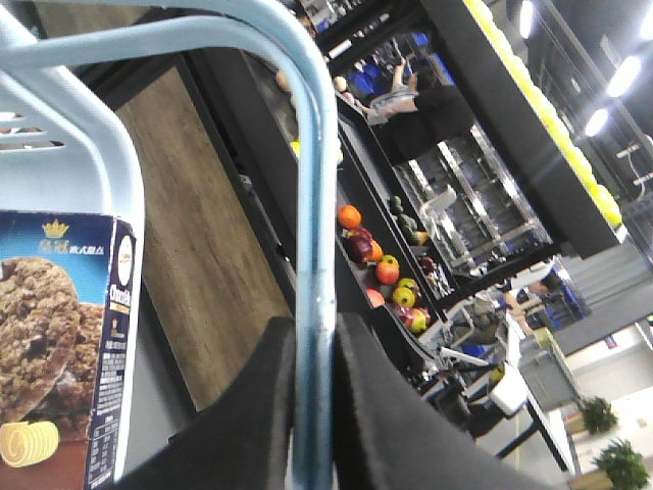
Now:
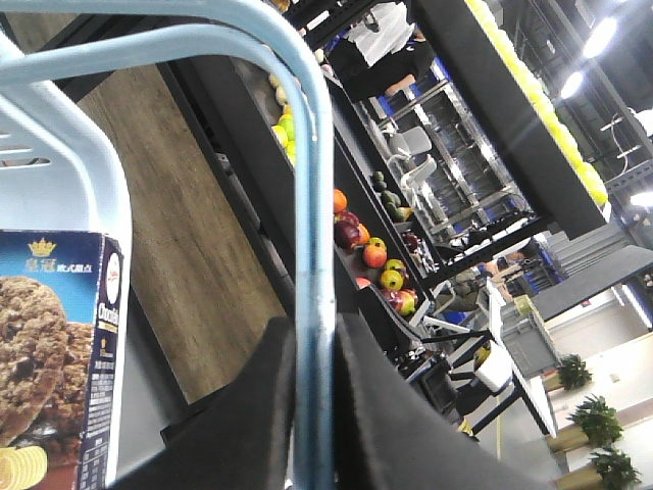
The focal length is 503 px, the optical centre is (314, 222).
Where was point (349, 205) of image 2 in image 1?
[363, 223]
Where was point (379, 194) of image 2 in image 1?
[395, 217]
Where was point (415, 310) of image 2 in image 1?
[427, 328]
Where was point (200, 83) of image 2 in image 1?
[223, 99]
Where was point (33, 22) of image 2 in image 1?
hidden
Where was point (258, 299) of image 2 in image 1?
[270, 309]
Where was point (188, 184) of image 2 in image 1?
[207, 195]
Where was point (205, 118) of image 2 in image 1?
[226, 133]
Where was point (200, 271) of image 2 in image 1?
[215, 279]
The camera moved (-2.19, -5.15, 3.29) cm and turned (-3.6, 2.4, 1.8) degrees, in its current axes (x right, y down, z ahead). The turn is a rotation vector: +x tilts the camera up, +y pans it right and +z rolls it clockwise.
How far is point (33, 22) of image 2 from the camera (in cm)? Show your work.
Same point in image 1: hidden, so can't triangulate
Depth ≈ 158.4 cm
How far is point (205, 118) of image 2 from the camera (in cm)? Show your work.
Same point in image 1: (226, 133)
Lens distortion: small
Without the rotation = (226, 133) rotated by (3.6, -2.4, -1.8) degrees = (199, 102)
Disparity in y = 102 - 118 = -16 px
Pixels from centre = 102 - 222 = -120 px
Depth = (focal length × move down - pixels from centre × move ahead) / disparity = (503 × (-5.15) - (-120) × 3.29) / (-16) = (-2590.45 - (-394.8)) / (-16) = -2195.65 / (-16) = 137.2 cm
